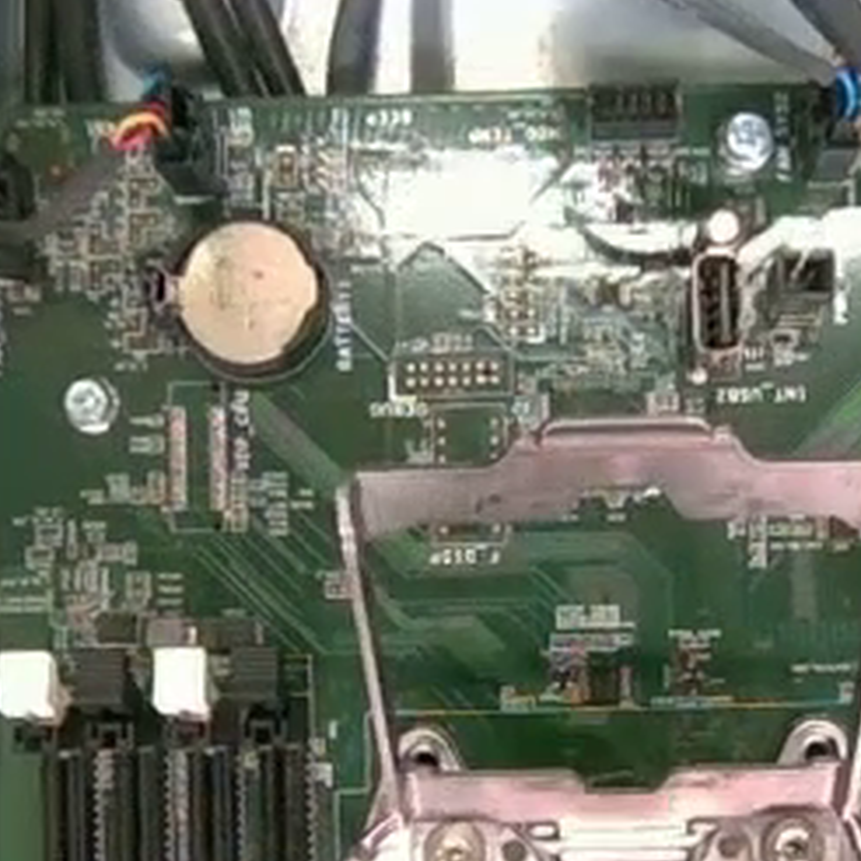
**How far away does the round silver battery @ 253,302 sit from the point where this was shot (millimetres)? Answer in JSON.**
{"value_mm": 192}

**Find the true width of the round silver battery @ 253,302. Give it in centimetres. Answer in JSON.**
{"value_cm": 2.1}

